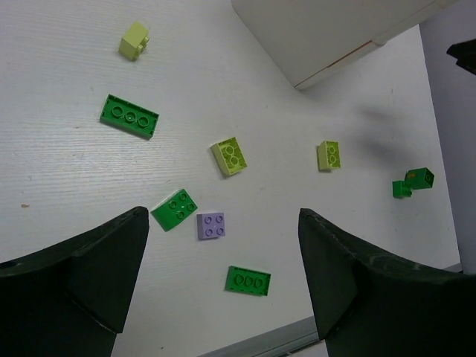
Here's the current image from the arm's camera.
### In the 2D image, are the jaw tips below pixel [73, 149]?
yes

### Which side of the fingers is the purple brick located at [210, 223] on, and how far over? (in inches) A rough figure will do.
left 1 in

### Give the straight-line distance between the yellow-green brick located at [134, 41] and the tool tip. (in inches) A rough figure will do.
12 in

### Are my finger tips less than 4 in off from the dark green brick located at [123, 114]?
no

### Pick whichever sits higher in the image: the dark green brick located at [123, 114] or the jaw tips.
the dark green brick located at [123, 114]

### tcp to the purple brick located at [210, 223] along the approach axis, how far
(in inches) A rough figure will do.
5 in

